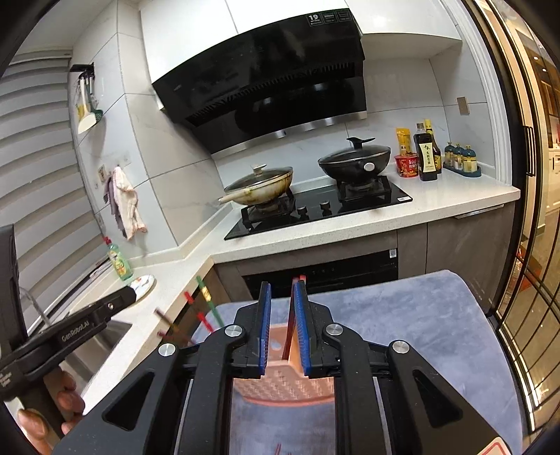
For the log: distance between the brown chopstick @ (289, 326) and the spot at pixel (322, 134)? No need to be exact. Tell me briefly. 107 centimetres or so.
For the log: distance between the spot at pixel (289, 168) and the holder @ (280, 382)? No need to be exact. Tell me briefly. 85 centimetres or so.
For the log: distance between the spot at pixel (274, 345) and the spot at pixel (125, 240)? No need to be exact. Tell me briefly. 95 centimetres or so.
